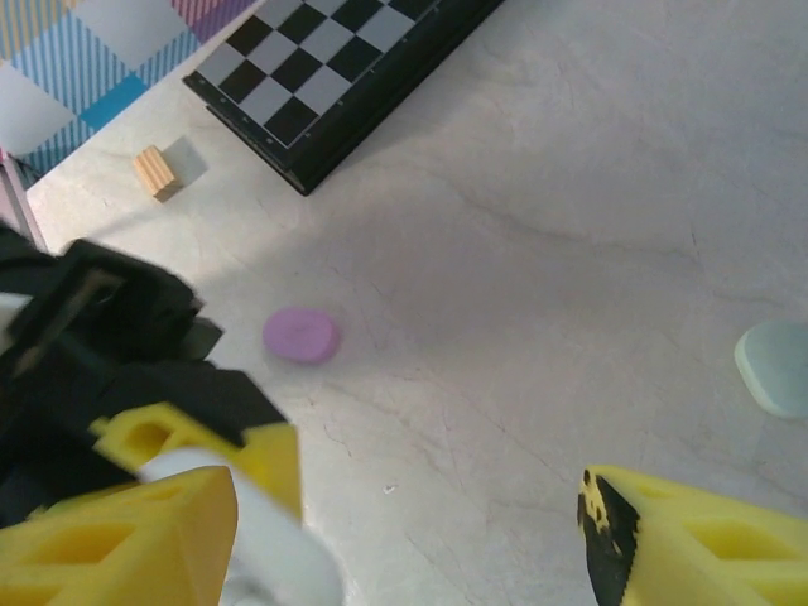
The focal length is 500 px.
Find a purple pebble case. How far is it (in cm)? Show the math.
Location: (301, 336)
Edge pixels: (263, 335), (340, 335)
Span in pixels = 340 - 263 = 77 px
True span ≈ 6.0 cm
Distance = focal length × true span / span in pixels = 500 × 6.0 / 77 = 39.0 cm
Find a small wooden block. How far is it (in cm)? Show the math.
Location: (158, 171)
Edge pixels: (143, 183), (168, 166)
Span in pixels = √((168 - 143)² + (183 - 166)²) = 30 px
True span ≈ 3.1 cm
Distance = focal length × true span / span in pixels = 500 × 3.1 / 30 = 51.7 cm
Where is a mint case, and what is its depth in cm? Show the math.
Location: (774, 365)
Edge pixels: (770, 321), (770, 413)
Span in pixels = 413 - 321 = 92 px
True span ≈ 5.6 cm
Distance = focal length × true span / span in pixels = 500 × 5.6 / 92 = 30.4 cm
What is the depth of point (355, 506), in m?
0.357
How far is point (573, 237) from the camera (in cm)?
37.7
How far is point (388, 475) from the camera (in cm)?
35.8
